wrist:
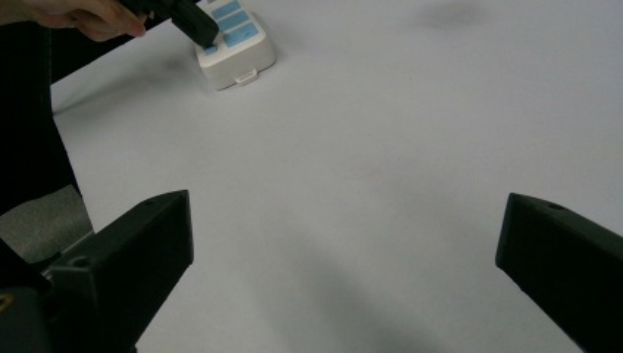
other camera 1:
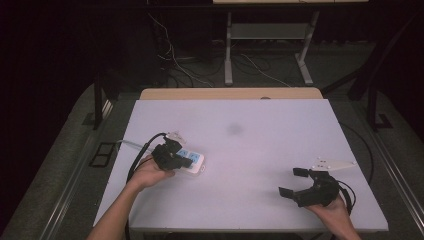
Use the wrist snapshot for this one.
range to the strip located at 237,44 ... 29.9 cm
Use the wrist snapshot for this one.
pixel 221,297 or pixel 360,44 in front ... pixel 221,297
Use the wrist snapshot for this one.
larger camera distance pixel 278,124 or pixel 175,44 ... pixel 175,44
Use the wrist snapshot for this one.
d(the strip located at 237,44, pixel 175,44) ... 16.7 cm
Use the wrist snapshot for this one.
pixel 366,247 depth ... 17.0 cm
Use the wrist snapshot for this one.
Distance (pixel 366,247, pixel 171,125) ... 22.4 cm
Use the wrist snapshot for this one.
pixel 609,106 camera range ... 17.8 cm
